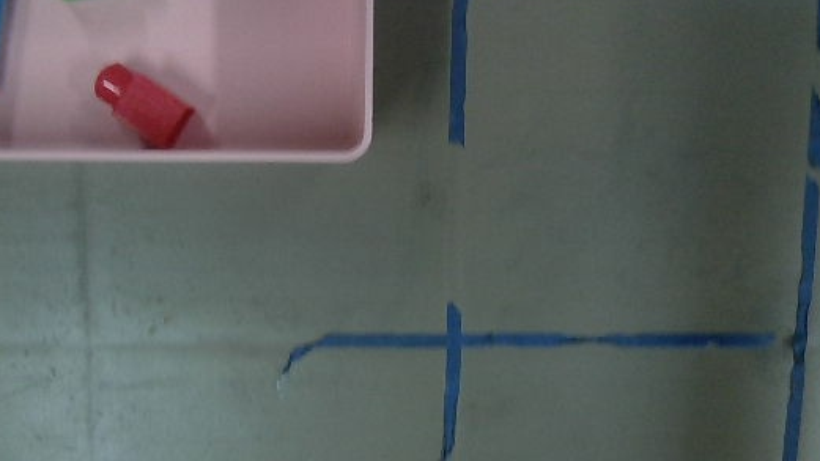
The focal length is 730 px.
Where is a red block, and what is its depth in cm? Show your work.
Location: (145, 106)
Endpoints: (99, 76), (179, 134)
Apparent span = sqrt((179 - 99)**2 + (134 - 76)**2) = 99 px
Real span ~ 5.8 cm
Depth = focal length * real span / apparent span = 730 * 5.8 / 99 = 42.8 cm
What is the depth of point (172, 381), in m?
0.51
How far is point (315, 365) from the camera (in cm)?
50.7
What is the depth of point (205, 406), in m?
0.51
